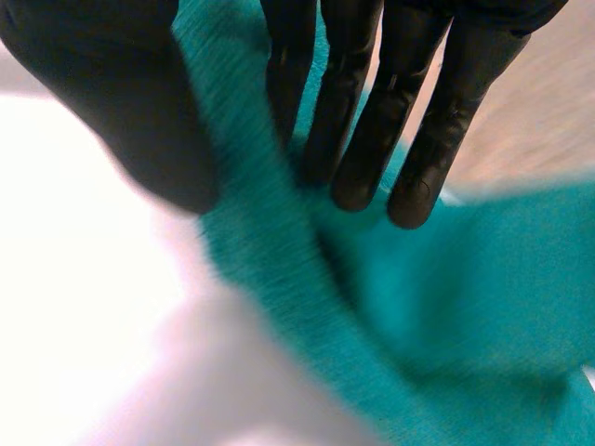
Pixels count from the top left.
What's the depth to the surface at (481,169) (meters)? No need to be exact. Approximately 0.52 meters.
